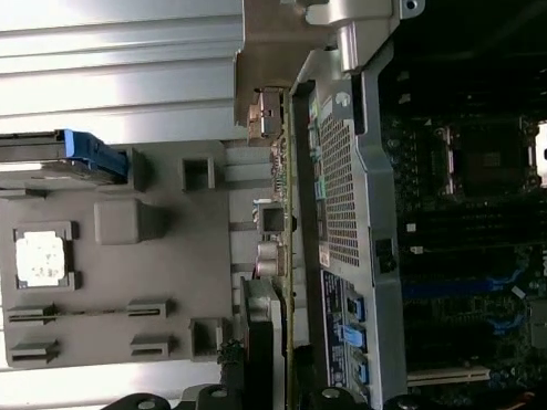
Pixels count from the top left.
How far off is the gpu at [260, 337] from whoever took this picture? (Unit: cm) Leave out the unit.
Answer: 13.4
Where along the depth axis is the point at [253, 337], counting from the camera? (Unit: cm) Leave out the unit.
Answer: 13.4
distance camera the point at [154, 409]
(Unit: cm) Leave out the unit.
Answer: 9.2
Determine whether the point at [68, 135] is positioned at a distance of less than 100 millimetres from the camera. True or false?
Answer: false
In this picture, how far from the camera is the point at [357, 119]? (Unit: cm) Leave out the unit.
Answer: 27.8
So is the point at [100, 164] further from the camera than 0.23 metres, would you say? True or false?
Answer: true
